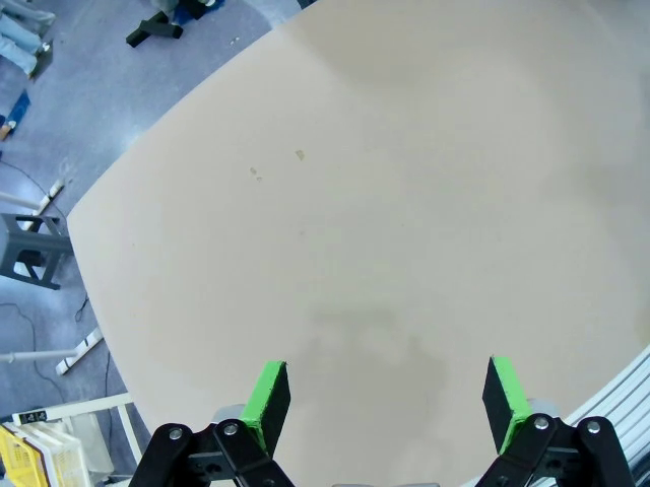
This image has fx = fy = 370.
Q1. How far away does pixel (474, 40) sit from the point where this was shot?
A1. 36 centimetres

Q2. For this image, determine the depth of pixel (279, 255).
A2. 39 centimetres

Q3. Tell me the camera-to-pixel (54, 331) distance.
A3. 166 centimetres

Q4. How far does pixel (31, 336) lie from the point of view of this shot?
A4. 172 centimetres

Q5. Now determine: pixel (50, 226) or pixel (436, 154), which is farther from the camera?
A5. Pixel (50, 226)

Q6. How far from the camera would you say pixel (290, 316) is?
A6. 38 centimetres

